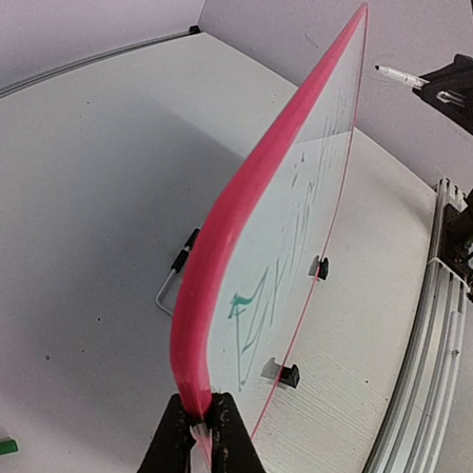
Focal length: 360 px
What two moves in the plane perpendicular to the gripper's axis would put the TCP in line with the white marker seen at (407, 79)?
To center the white marker seen at (407, 79) on the tool axis, the gripper moves 172 millimetres right and 88 millimetres up.
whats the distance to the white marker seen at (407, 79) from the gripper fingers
The distance from the fingertips to the white marker seen at (407, 79) is 295 millimetres.
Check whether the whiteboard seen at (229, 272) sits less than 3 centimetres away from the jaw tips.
no
